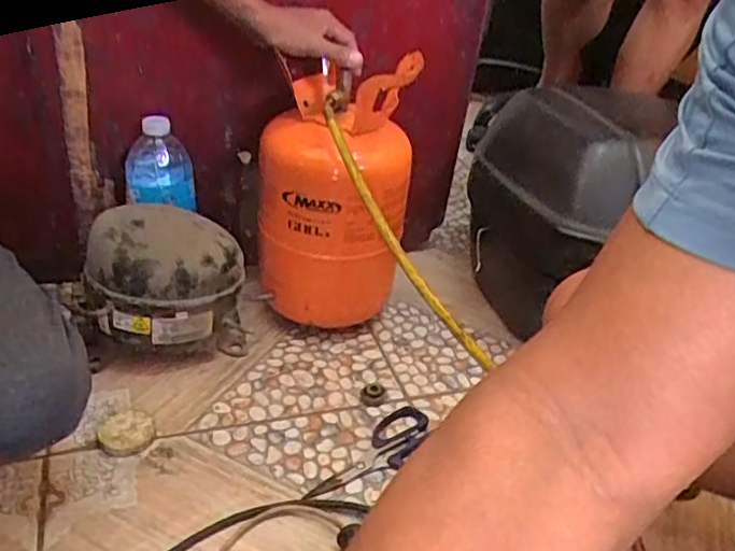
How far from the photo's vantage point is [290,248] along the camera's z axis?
0.79 metres

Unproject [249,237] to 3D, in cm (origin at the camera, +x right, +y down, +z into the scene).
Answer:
(-16.8, -5.4, 94.0)

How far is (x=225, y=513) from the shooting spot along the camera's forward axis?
0.63 meters

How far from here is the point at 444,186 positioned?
3.541ft

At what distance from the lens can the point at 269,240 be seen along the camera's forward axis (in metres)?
0.87

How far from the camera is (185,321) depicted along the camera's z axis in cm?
75.1

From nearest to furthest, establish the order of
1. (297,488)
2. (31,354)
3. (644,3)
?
(31,354) < (297,488) < (644,3)

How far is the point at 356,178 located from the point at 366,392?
27.6cm

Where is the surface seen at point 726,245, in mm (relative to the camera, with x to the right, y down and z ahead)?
(132, -11, 244)

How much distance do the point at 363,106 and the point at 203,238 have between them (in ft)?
0.76

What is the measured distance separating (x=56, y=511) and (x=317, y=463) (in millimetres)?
253

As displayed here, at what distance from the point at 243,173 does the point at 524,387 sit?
28.05 inches

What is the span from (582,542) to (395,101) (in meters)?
0.58

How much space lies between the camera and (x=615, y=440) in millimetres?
278

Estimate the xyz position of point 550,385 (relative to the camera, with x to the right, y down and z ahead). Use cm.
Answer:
(7.8, 4.7, 28.4)

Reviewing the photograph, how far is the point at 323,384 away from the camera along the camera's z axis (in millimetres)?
807

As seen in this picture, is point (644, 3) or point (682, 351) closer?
point (682, 351)

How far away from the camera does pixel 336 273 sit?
0.80 meters

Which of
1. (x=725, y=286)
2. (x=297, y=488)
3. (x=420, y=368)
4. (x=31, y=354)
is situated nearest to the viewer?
(x=725, y=286)

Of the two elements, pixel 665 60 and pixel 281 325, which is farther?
pixel 665 60

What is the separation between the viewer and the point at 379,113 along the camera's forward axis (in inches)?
29.64

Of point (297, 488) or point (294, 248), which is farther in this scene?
point (294, 248)

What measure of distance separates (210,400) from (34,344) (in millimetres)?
270
